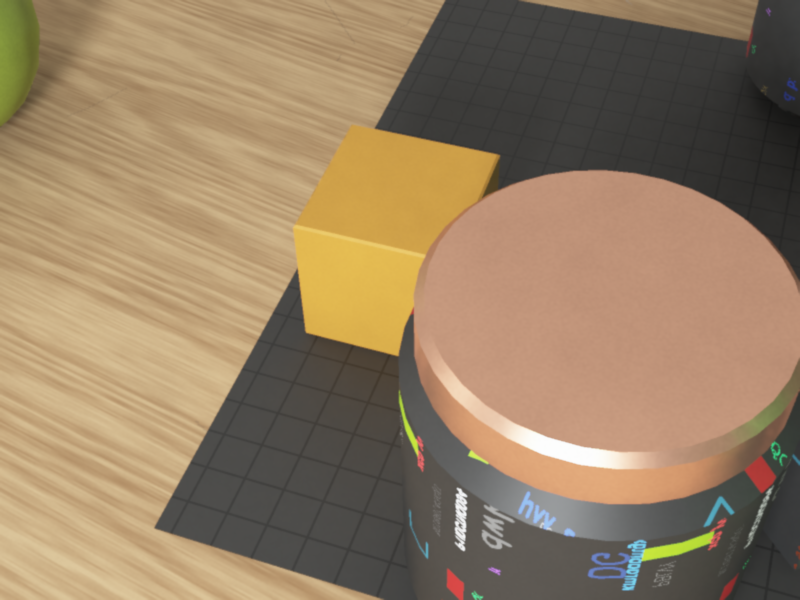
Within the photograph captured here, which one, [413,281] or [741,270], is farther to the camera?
[413,281]

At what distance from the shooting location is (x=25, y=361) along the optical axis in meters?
0.333

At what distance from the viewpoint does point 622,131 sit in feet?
1.294

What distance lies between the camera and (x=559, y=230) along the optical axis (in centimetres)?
23.0

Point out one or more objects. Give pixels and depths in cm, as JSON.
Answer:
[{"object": "cube", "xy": [380, 230], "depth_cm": 30.3}]

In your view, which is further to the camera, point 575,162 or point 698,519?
point 575,162

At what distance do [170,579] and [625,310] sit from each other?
139mm

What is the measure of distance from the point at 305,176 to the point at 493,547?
19.1cm

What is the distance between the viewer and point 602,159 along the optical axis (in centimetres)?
38.5

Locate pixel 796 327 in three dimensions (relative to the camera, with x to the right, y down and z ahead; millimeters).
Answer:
(72, 5, 212)

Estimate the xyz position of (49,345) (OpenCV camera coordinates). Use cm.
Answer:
(-10.2, 1.3, 33.7)

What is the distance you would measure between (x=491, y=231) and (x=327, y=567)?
104 millimetres

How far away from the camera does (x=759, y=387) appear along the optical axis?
203 millimetres

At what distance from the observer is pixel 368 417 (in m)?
0.317

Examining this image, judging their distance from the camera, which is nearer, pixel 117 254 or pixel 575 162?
pixel 117 254

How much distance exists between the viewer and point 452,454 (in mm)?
216

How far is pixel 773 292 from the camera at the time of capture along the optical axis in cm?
21.8
